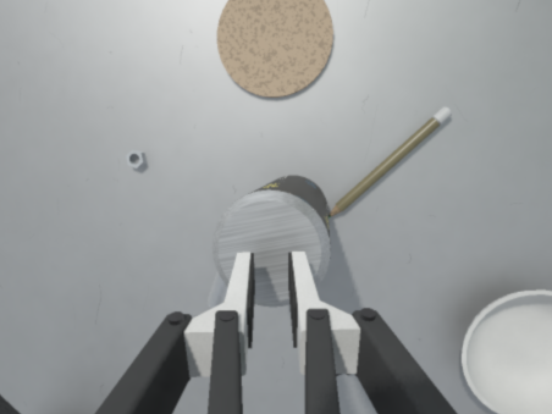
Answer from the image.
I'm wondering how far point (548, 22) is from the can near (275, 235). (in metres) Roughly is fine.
0.25 m.

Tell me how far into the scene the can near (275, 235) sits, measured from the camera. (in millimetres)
164 mm.

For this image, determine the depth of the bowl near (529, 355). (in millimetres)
286 mm.

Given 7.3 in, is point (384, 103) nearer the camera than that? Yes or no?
No.

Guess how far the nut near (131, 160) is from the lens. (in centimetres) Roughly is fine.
30 cm.

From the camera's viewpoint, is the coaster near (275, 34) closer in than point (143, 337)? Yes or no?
Yes.

